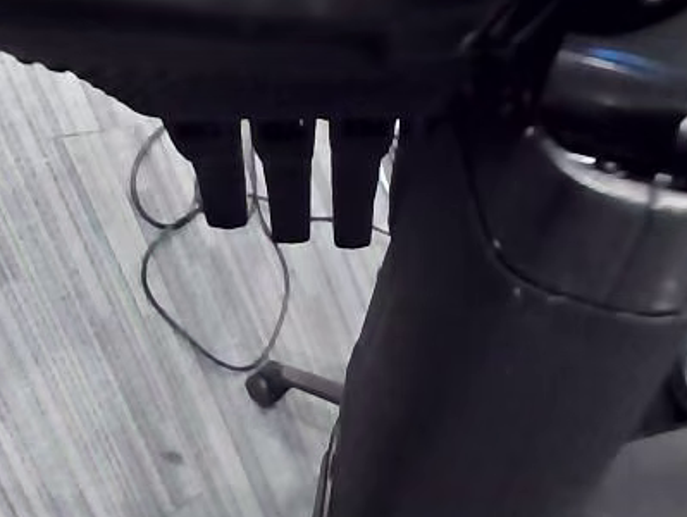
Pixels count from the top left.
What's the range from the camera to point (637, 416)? The camera is 6.3 centimeters from point (637, 416).
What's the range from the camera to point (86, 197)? The camera is 64.5 centimeters from point (86, 197).
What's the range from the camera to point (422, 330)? The camera is 6.2 centimeters from point (422, 330).
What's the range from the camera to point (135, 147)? The camera is 69.7 centimeters from point (135, 147).
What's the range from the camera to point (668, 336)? The camera is 5.6 centimeters from point (668, 336).
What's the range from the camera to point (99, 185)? The camera is 65.8 centimeters from point (99, 185).
